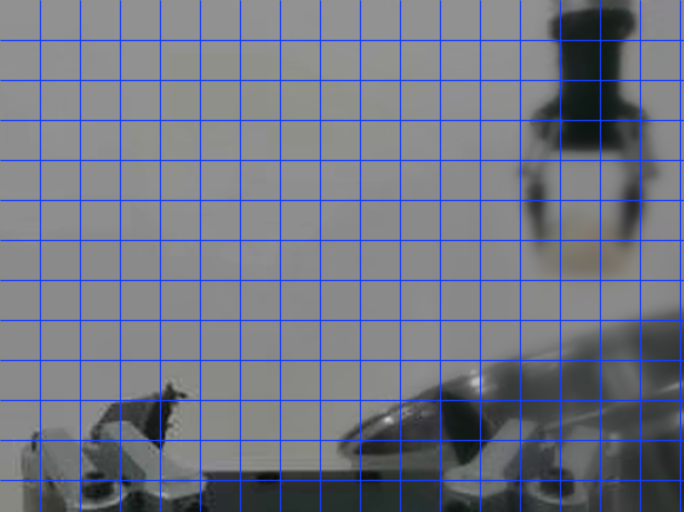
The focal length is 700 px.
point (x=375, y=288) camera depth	78 cm.
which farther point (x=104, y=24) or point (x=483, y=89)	Point (x=483, y=89).
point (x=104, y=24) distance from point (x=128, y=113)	10 cm.
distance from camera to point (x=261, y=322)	74 cm.
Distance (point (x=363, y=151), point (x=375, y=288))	16 cm.
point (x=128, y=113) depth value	72 cm.
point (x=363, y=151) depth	80 cm.
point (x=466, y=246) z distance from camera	83 cm.
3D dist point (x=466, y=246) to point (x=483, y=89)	20 cm.
